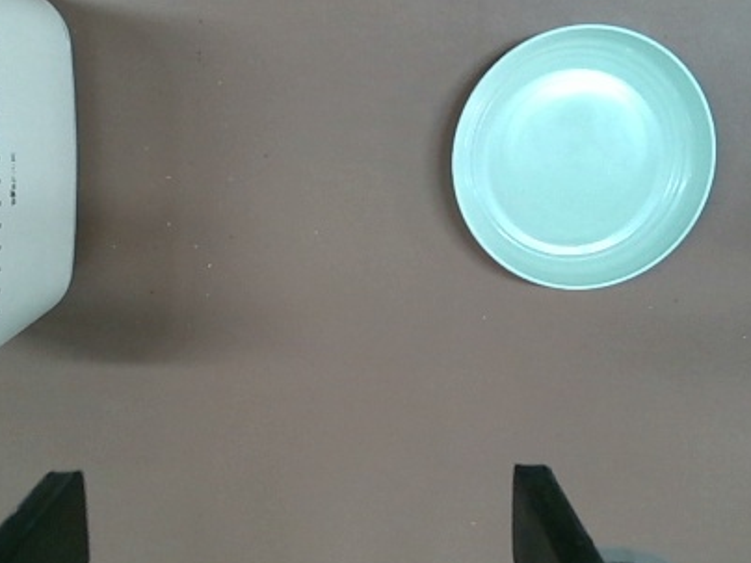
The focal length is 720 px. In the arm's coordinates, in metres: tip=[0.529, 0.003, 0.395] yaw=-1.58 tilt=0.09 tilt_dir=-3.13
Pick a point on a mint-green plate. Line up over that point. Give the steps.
Mint-green plate: at (586, 134)
Spot straight below the gripper: (335, 201)
Error right in the image ≈ 0.193 m
Error up in the image ≈ 0.049 m
Image right, in the arm's axes = (cos(yaw), sin(yaw)) = (cos(-1.58), sin(-1.58)) = (-0.009, -1.000)
Image up, in the arm's axes = (-sin(yaw), cos(yaw)) = (1.000, -0.009)
Move = error right × image right + error up × image up = 0.193 × (-0.009, -1.000) + 0.049 × (1.000, -0.009) = (0.047, -0.193) m
Goal = tip + move = (0.529, 0.003) + (0.047, -0.193) = (0.576, -0.190) m
Distance to move = √(0.047² + (-0.193)²) = 0.199 m
Lined up before the move (within 0.02 m)? 0.199 ≥ 0.02, so no
